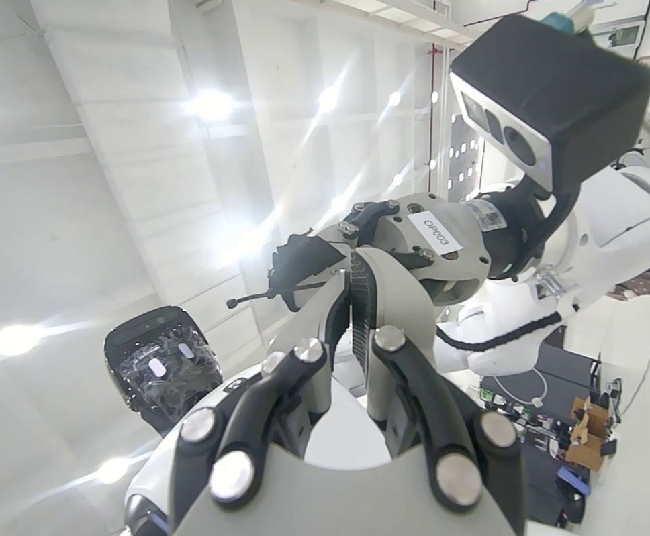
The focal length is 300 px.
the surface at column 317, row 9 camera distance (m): 5.0
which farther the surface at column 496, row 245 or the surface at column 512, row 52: surface at column 496, row 245
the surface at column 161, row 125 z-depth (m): 4.4
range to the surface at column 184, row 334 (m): 0.6
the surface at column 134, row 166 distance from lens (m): 4.4
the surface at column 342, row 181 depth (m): 6.1
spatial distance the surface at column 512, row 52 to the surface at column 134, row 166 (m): 5.2
